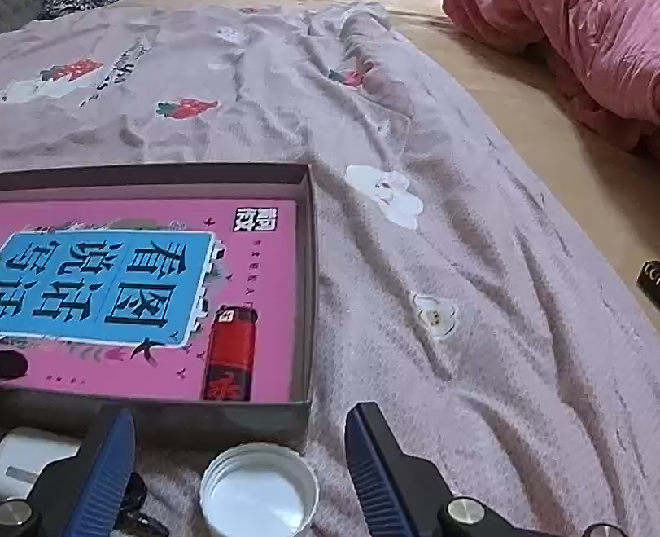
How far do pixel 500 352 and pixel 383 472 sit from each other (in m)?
0.201

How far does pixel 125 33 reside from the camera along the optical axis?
2.396ft

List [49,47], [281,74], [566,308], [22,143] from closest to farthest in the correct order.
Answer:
[566,308] → [22,143] → [281,74] → [49,47]

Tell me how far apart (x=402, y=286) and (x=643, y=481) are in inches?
7.35

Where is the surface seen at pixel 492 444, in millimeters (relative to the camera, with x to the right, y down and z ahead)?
(85, 87, 231)

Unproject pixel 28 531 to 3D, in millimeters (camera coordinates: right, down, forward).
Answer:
(-47, 43, 60)

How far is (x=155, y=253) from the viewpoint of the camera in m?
0.312

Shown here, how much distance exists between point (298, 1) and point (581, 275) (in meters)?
1.038

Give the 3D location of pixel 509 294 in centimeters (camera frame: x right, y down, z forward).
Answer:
(11.8, 1.6, 30.8)

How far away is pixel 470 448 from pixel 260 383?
109 millimetres

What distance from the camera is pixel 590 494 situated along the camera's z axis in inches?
7.88

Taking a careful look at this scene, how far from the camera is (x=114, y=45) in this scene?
0.687m

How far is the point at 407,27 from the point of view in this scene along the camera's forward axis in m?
0.933

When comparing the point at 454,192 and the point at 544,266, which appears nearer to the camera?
the point at 544,266

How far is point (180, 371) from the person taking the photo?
0.778 feet

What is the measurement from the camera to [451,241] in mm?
366

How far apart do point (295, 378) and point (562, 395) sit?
15.3 centimetres

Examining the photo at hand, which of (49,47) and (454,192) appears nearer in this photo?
(454,192)

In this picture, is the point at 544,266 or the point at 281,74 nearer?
the point at 544,266

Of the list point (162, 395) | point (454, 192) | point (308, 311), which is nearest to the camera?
point (162, 395)

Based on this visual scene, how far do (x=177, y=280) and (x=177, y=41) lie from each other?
0.557 metres

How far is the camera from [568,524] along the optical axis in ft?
0.617

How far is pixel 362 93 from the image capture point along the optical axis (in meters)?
0.581
